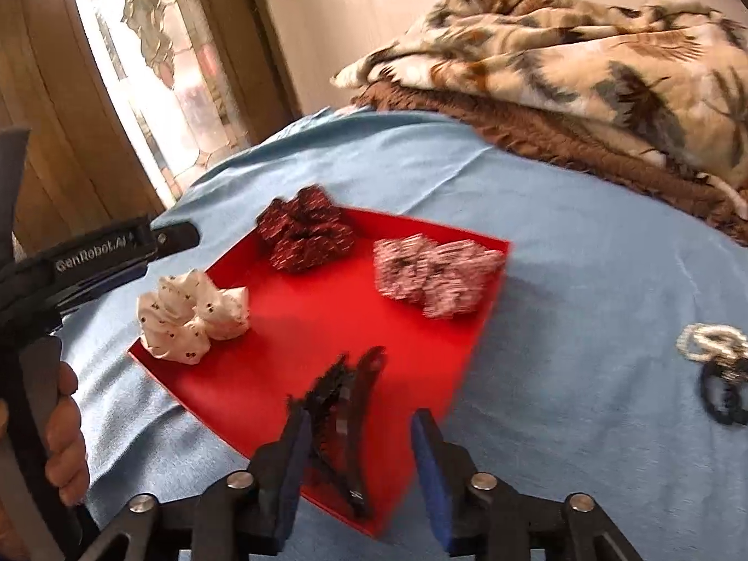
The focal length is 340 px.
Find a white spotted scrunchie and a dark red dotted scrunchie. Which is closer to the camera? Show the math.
White spotted scrunchie: at (193, 315), depth ≈ 24.0 cm
Dark red dotted scrunchie: at (305, 236), depth ≈ 30.5 cm
Depths: 24.0 < 30.5
Closer: white spotted scrunchie
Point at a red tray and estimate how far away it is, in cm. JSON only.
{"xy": [310, 329], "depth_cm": 25.8}
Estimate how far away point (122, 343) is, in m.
0.302
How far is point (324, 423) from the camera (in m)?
0.173
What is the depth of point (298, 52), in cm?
85.2
